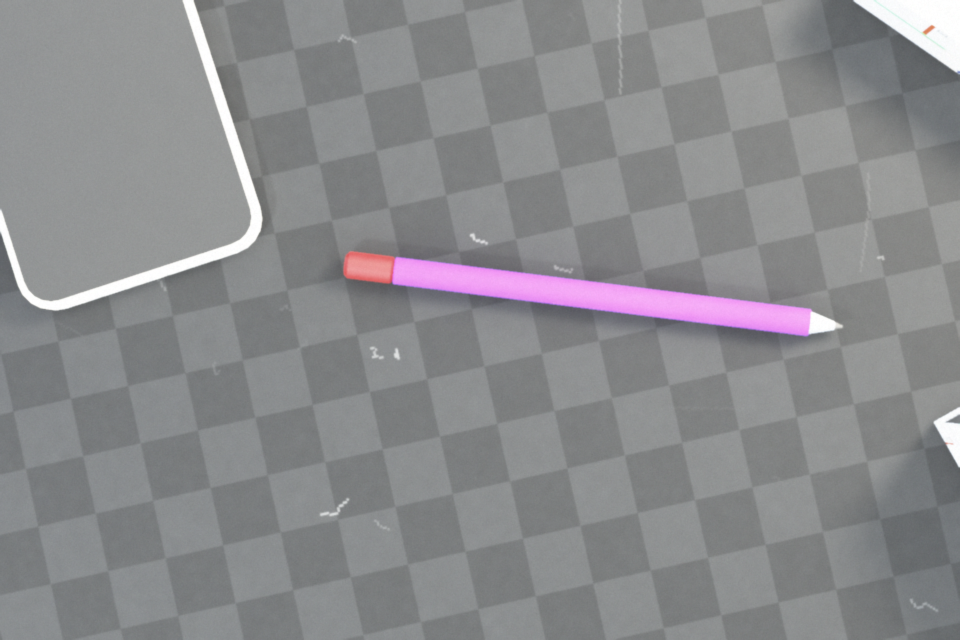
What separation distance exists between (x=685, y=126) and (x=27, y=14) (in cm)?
19.6

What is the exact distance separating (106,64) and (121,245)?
53 millimetres

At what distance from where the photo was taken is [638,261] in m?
0.57

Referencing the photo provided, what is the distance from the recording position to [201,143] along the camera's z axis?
0.56 metres

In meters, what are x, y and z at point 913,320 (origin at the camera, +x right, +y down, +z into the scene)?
(0.128, 0.000, 0.570)

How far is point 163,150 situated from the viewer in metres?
0.56

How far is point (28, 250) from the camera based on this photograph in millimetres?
563

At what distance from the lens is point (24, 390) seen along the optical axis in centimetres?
57.0

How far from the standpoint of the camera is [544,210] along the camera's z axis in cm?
57.1

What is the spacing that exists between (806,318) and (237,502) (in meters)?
0.17

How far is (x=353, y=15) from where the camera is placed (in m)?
0.57

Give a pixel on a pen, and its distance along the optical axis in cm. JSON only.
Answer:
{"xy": [585, 294], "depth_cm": 56.3}

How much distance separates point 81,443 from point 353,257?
0.320 feet

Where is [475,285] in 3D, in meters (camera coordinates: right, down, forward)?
(-0.001, -0.010, 0.563)

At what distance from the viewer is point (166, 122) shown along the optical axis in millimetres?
564
